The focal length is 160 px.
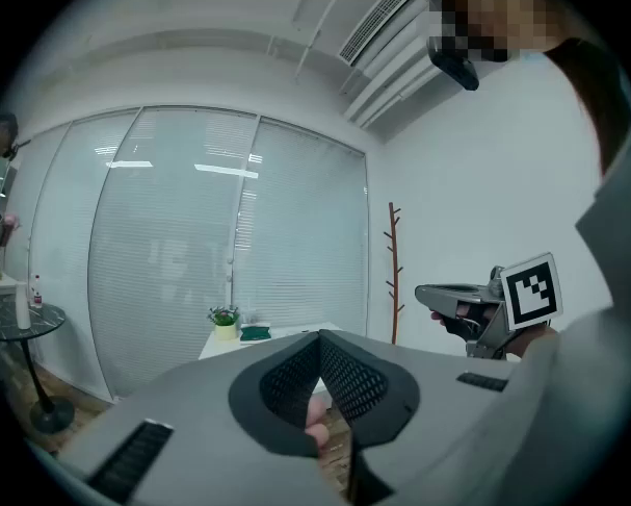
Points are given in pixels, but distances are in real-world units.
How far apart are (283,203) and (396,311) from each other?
121.3cm

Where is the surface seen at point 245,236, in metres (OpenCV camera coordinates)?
(-0.448, -0.103, 0.964)

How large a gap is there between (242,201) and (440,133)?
67.37 inches

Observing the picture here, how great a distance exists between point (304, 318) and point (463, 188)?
58.56 inches

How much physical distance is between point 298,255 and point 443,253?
105.9cm

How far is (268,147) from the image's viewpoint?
3.467 ft

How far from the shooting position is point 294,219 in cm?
110.6

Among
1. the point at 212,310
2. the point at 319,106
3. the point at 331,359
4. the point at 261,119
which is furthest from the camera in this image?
the point at 319,106

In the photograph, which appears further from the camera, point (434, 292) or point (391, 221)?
point (391, 221)

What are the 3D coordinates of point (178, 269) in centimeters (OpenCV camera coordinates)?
(-82.7, 9.8, 77.8)

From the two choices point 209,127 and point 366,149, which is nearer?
point 209,127

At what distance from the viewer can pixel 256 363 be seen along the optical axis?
0.06 meters

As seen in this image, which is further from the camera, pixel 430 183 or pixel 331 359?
pixel 430 183

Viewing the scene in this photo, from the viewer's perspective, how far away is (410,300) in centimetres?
115.0

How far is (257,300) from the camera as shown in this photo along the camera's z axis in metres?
0.96

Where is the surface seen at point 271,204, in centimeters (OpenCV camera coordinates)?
(-30.5, -33.6, 104.6)

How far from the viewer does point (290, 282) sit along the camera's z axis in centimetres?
106.0

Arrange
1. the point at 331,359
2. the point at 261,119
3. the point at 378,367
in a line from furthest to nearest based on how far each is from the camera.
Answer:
the point at 261,119 → the point at 331,359 → the point at 378,367

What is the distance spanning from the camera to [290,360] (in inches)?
2.83

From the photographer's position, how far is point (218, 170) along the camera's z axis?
899mm

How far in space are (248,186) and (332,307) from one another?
1066 mm

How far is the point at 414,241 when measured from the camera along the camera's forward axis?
1.18 m

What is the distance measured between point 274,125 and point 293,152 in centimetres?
30.9
